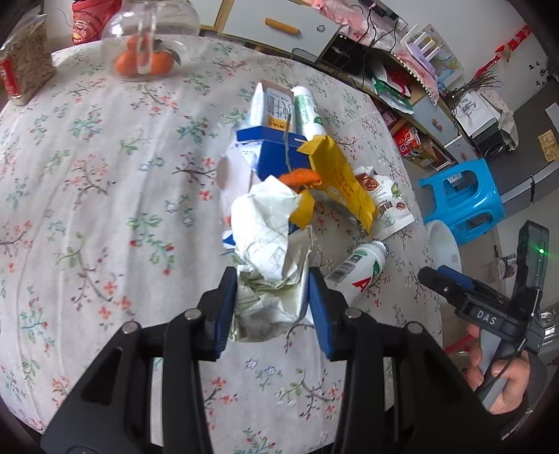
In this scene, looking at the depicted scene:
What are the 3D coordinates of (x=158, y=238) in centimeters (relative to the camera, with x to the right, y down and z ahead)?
(-8.6, 1.5, 14.7)

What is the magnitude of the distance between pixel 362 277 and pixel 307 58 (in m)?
0.779

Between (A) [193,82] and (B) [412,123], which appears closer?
(A) [193,82]

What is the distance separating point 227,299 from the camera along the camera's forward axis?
0.088m

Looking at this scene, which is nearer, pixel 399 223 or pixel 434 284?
pixel 434 284

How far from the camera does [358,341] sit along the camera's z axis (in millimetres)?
60

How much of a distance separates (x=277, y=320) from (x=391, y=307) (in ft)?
0.634

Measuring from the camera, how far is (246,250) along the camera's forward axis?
106mm

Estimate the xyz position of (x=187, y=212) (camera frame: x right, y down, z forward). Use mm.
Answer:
(-68, -6, 165)

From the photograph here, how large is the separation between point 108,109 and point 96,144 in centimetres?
5.1

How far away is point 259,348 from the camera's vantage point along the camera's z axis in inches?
5.91

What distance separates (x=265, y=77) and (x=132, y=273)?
0.308 metres

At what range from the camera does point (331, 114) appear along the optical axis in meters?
0.304

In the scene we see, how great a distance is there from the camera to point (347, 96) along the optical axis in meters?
0.354

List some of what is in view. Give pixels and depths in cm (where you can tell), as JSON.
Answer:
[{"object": "bench", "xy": [462, 199]}, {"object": "white bottle", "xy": [356, 272], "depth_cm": 17.2}, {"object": "blue carton", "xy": [276, 154], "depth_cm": 16.2}, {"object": "orange peel", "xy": [300, 177], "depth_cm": 15.1}, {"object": "yellow pouch", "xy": [344, 183], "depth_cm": 19.6}, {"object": "white snack bag", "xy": [386, 203], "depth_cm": 25.3}]

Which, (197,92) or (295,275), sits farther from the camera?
(197,92)

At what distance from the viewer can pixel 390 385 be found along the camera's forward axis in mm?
174

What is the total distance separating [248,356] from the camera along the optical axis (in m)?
0.145
